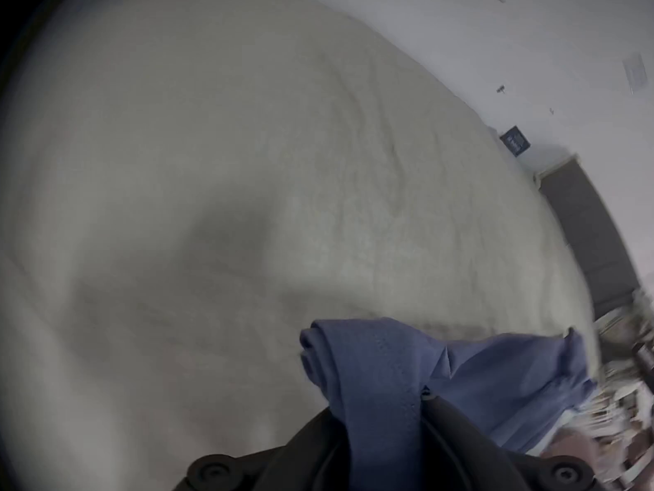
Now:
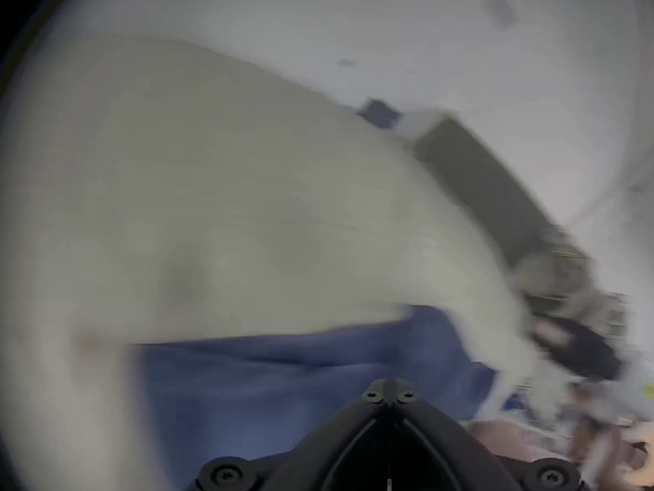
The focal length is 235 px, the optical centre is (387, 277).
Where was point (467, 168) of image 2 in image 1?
[581, 212]
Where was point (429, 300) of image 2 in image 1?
[558, 330]
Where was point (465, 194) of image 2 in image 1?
[575, 237]
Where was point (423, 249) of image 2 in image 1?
[555, 286]
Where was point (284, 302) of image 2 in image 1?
[506, 312]
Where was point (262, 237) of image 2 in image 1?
[490, 253]
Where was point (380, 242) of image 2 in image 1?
[537, 274]
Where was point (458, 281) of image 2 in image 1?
[570, 319]
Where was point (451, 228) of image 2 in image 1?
[566, 268]
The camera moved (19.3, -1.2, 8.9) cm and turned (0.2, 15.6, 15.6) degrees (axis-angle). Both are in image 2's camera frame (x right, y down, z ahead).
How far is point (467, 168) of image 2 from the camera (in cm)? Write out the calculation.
In image 1: (581, 212)
Lens distortion: too large to triangulate
Depth by eye ≈ 101.0 cm
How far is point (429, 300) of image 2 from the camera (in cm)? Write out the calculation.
In image 1: (558, 330)
Lens distortion: too large to triangulate
Depth by eye ≈ 42.0 cm
